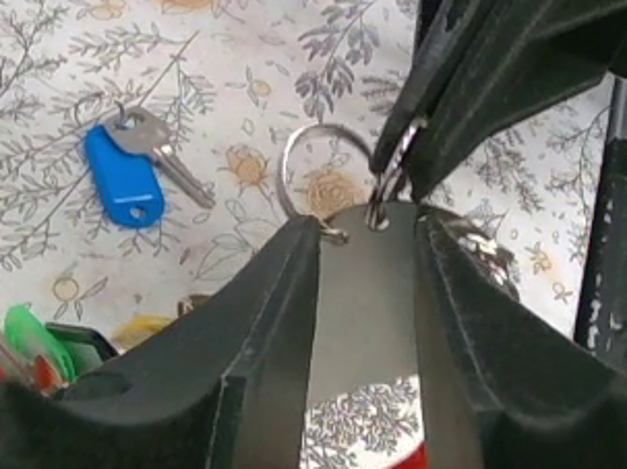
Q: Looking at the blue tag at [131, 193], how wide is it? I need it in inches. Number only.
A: 0.9
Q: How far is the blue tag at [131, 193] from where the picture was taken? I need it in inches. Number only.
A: 11.4
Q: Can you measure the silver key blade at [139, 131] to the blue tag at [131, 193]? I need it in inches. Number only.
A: 1.2
